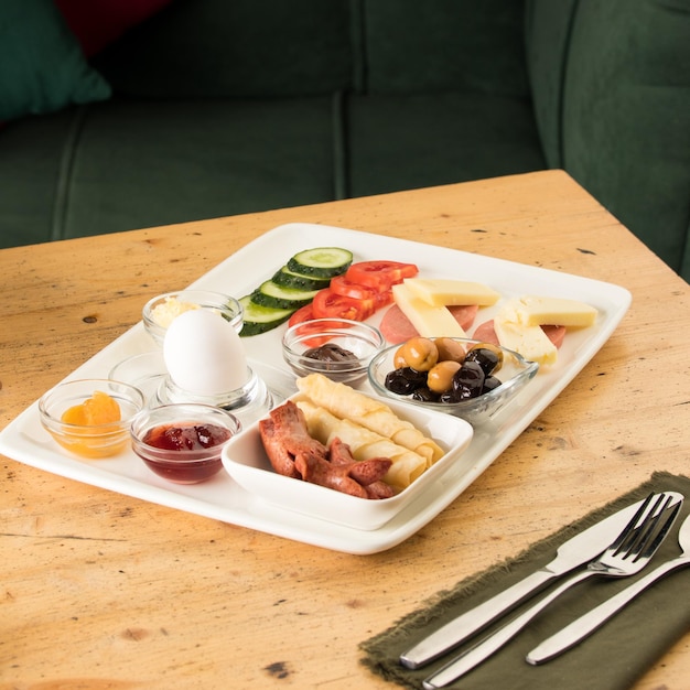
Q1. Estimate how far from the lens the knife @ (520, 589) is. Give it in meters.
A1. Roughly 0.796 m from the viewpoint.

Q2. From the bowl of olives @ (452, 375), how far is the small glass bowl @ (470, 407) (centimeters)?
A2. Around 2.6 cm, point to point.

